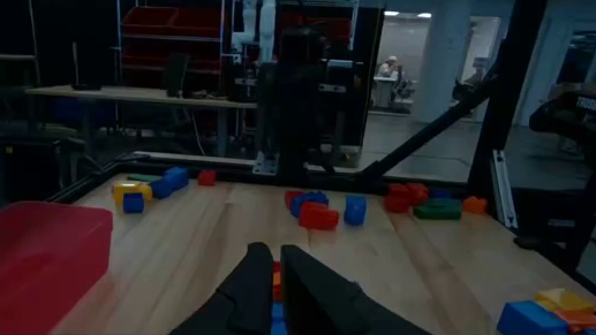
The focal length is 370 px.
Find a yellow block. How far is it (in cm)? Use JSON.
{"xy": [557, 299], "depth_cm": 37.5}
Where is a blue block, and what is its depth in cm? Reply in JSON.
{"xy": [528, 322], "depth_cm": 34.0}
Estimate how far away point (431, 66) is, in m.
4.162
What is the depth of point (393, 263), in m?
0.492
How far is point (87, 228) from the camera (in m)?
0.437
